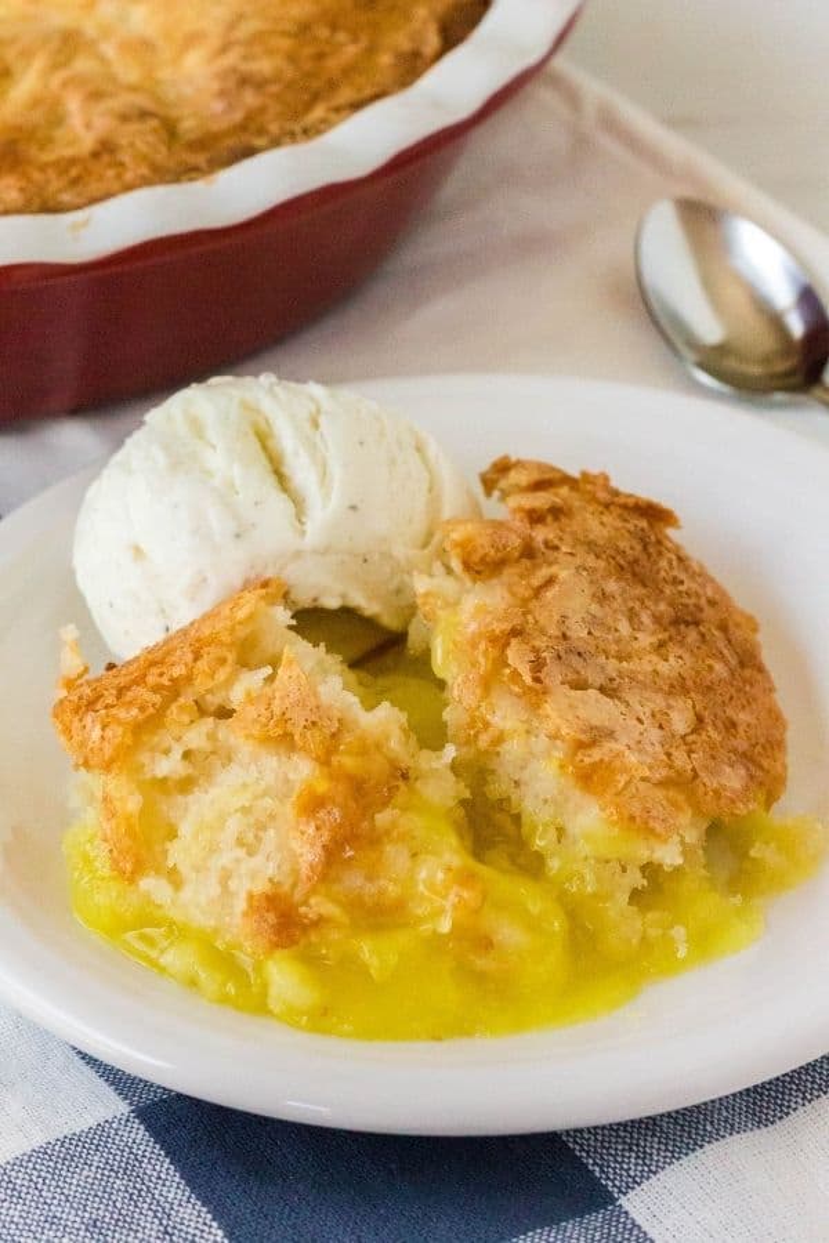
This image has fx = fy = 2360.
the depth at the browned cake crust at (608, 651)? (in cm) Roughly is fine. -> 36 cm or so.
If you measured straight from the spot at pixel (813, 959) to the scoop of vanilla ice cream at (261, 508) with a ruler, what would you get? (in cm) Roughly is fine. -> Roughly 12 cm.
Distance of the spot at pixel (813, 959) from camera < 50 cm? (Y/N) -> Y.
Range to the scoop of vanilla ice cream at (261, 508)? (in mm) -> About 385 mm from the camera.
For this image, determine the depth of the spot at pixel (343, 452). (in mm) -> It's 392 mm away.
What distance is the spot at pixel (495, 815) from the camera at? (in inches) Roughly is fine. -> The spot at pixel (495, 815) sits about 14 in away.
